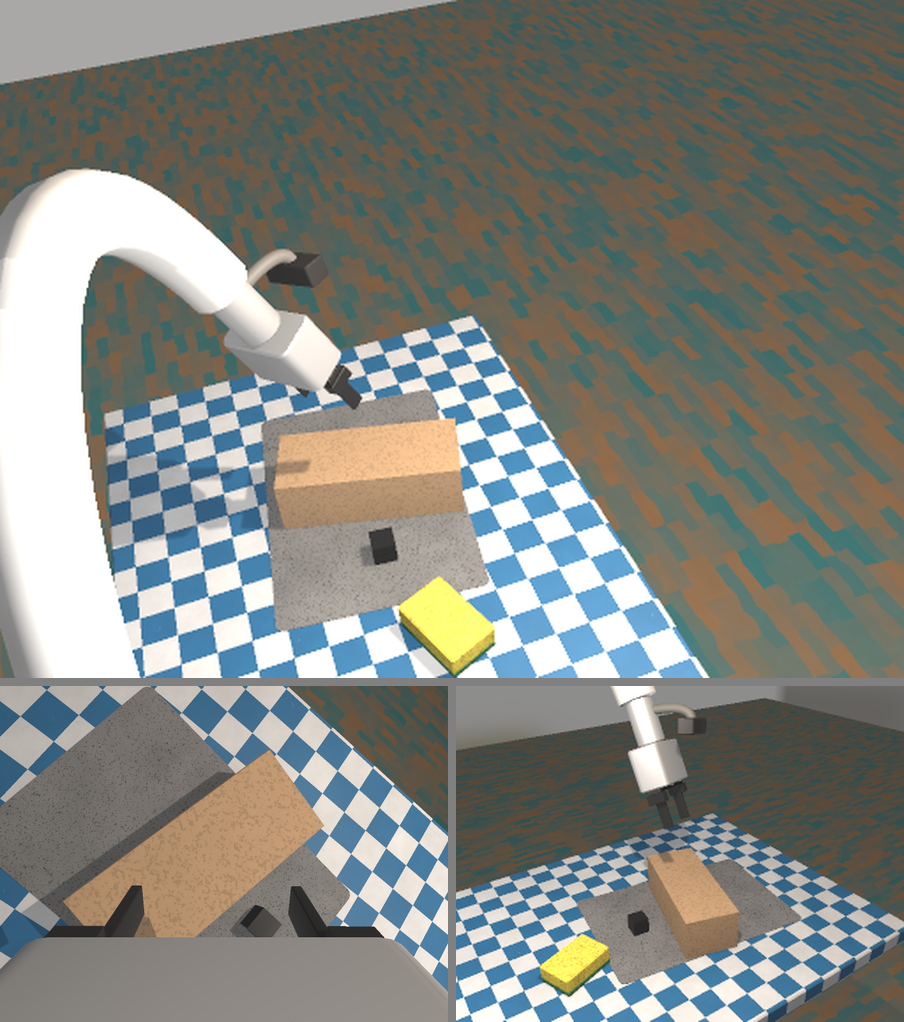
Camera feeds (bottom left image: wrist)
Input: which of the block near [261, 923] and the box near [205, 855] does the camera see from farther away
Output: The block is the farther one.
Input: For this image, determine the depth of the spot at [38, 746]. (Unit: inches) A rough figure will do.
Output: 11 in, roughly.
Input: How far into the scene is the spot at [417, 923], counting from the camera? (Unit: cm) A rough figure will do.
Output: Depth: 36 cm.
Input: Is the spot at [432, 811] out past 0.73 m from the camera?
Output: yep
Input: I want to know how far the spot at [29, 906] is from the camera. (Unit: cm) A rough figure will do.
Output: Around 26 cm.
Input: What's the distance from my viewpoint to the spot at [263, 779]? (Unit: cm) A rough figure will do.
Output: The camera is 24 cm from the spot at [263, 779].
